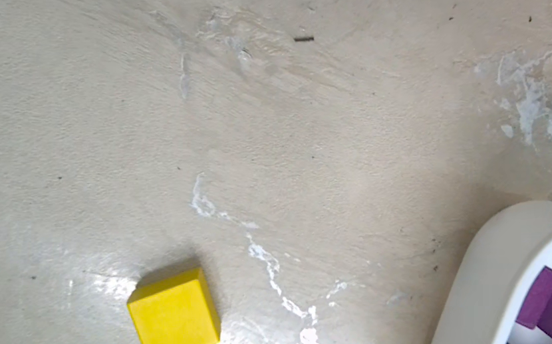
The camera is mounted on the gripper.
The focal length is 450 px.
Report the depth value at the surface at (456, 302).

20.3 centimetres

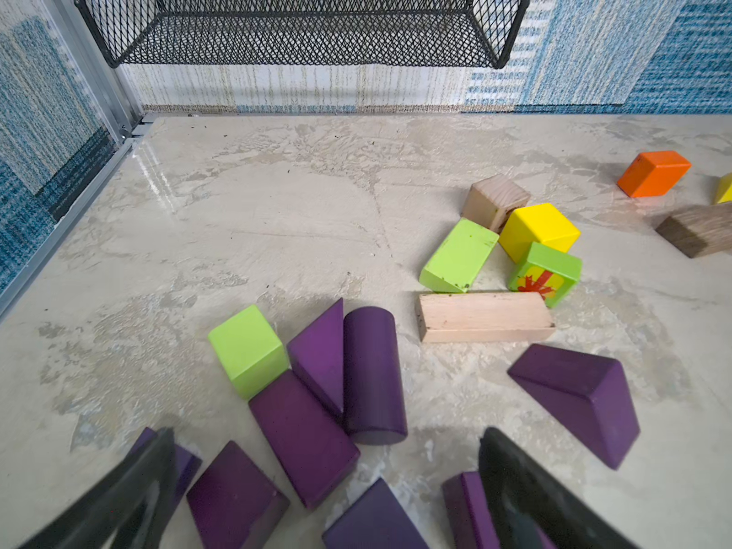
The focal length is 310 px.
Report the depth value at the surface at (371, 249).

23.6 centimetres

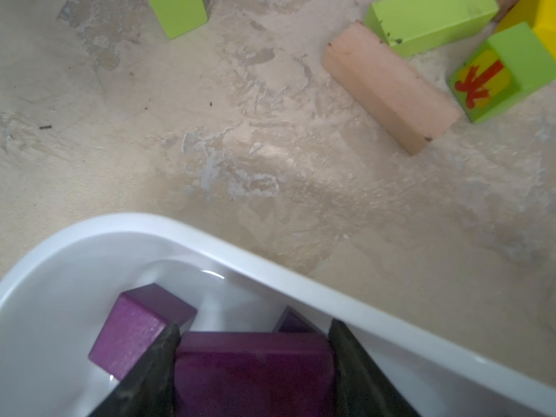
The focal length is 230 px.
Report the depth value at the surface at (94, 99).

14.7 centimetres

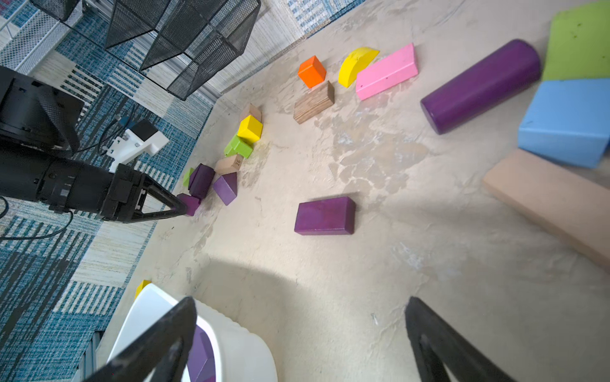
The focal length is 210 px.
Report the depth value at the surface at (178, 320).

8.3 centimetres

